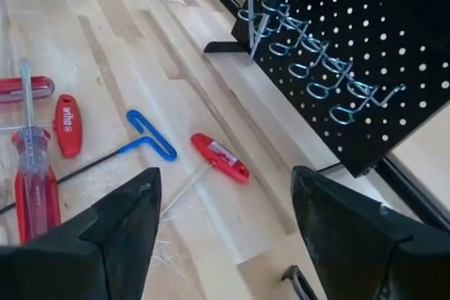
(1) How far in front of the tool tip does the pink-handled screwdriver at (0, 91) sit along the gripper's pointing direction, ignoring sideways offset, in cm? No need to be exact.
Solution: 19cm
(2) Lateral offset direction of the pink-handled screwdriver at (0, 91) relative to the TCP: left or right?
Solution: left
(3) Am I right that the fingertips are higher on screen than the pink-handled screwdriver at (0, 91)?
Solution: no
